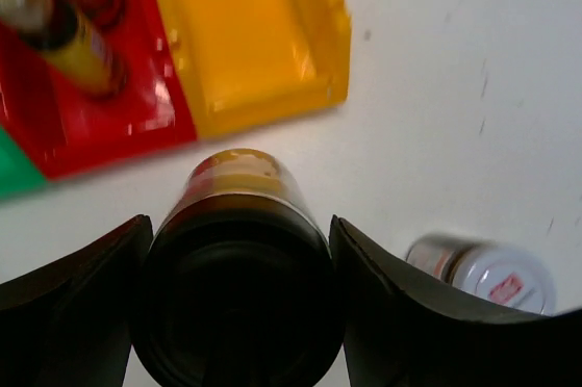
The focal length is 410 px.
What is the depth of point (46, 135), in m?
0.305
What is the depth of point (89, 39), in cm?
25.9
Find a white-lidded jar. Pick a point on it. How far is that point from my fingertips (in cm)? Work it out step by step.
Where the fingertips would meet: at (241, 226), depth ≈ 14.9 cm
White-lidded jar: at (502, 274), depth ≈ 25.1 cm
Ahead = object depth - fingertip depth = 25.1 - 14.9 = 10.2 cm
Right of the fingertips ≈ 15.8 cm
Down from the fingertips ≈ 4.1 cm
Straight-line distance = √(ahead² + right² + down²) = √(10.2² + 15.8² + 4.1²) = 19.2 cm
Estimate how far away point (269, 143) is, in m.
0.347
